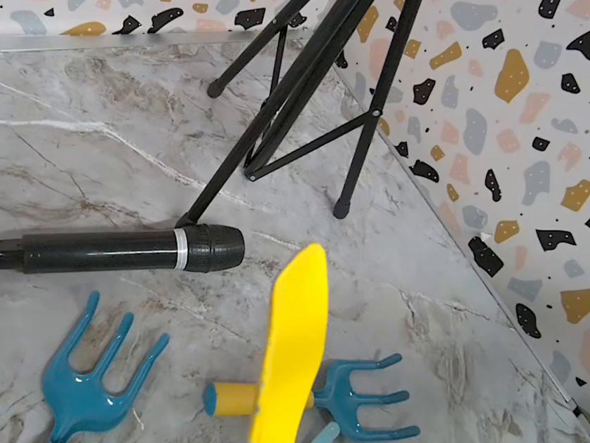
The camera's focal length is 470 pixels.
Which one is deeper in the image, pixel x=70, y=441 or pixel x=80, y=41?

Pixel x=80, y=41 is more distant.

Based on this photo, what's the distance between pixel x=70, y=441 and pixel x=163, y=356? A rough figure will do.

I'd say 0.10 m.

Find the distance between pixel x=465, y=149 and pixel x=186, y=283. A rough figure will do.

Somewhere around 0.48 m.

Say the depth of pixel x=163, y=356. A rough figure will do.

Close to 0.41 m.

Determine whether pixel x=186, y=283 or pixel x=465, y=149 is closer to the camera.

pixel x=186, y=283

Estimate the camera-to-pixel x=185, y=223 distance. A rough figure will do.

Around 0.46 m.

